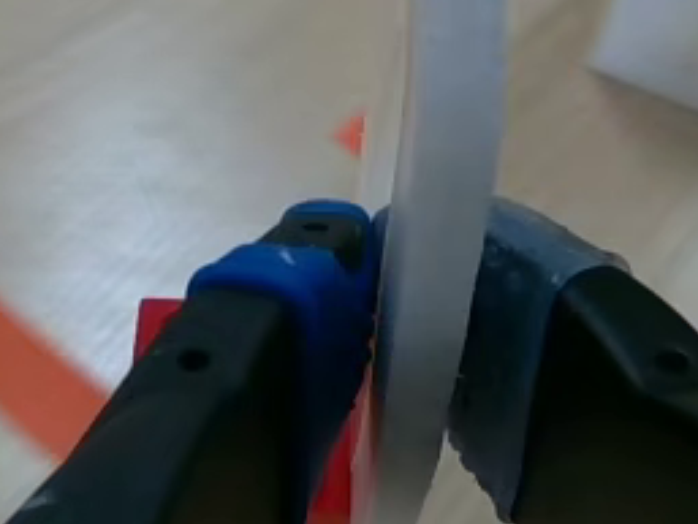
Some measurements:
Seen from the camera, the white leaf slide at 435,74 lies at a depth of 0.109 meters.
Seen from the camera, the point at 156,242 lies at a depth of 0.263 meters.
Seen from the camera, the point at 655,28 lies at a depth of 0.308 meters.
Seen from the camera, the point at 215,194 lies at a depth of 0.275 meters.
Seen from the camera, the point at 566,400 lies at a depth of 0.126 meters.
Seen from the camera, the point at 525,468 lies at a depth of 0.140 meters.
